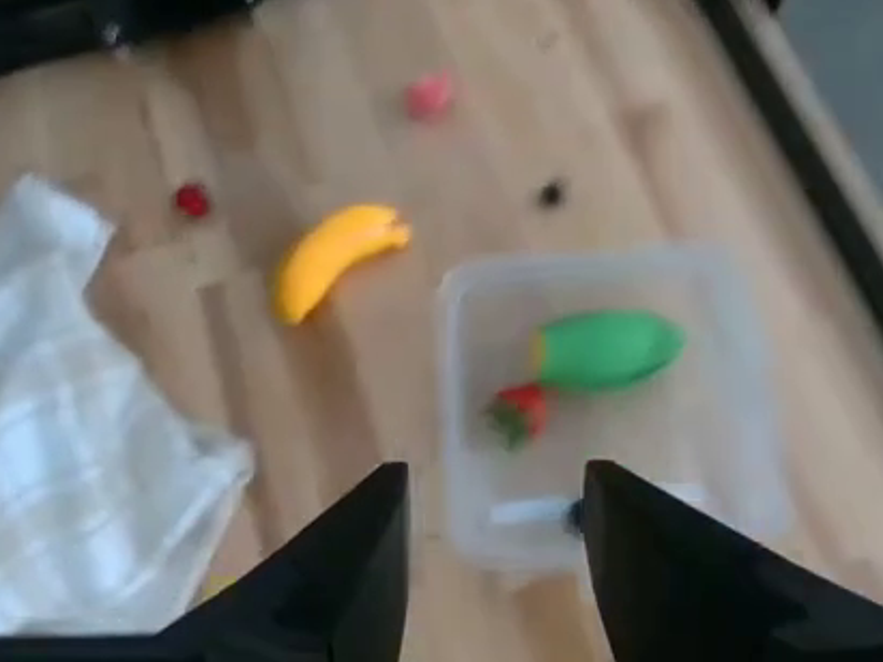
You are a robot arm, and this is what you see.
What is the fingertip distance to the banana at (334, 256)? A rough figure will do. Spell it out.
Answer: Thirty-five centimetres
What's the z-distance of the container at (716, 381) from the camera? A rough figure will do. Spell it out.
Answer: Forty-three centimetres
Which direction and how far sideways to align the fingertips with the container at (716, 381)? A rough figure will do. Spell it out.
Answer: Sixteen centimetres right
